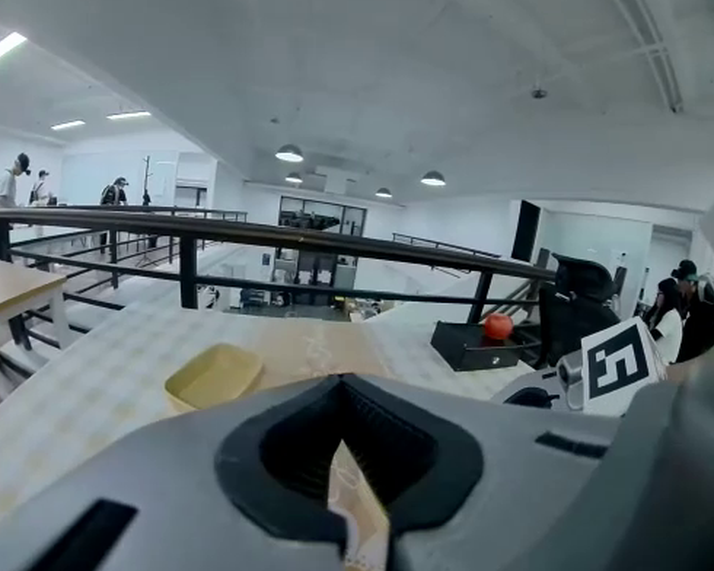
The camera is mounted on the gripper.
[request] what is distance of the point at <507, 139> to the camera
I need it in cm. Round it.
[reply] About 312 cm
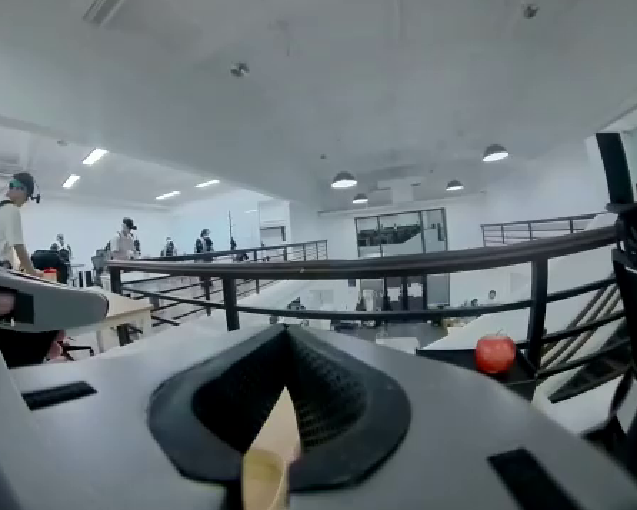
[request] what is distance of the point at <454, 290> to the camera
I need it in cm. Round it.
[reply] About 653 cm
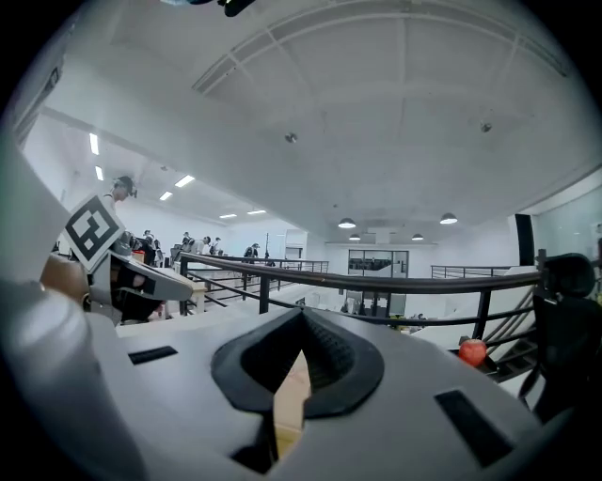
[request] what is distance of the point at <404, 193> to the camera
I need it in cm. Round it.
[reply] About 366 cm
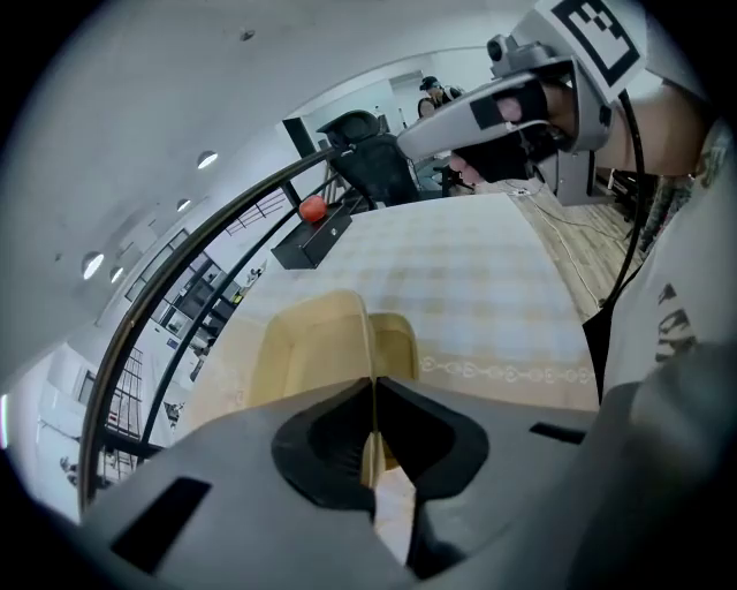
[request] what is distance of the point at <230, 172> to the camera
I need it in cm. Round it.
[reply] About 365 cm
